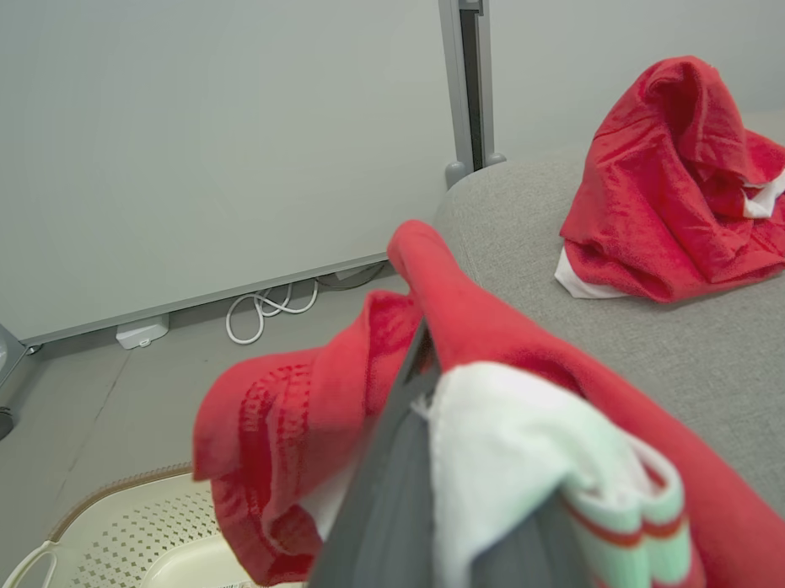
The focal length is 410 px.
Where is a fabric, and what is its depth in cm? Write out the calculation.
Location: (696, 203)
Edge pixels: (596, 132), (741, 285)
Size in the image = √((741 - 596)² + (285 - 132)²) = 211 px
Physical size ≈ 14.0 cm
Distance = focal length × physical size / size in the image = 410 × 14.0 / 211 = 27.2 cm
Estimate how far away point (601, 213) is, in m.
0.271
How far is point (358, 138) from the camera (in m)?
0.699
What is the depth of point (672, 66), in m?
0.232
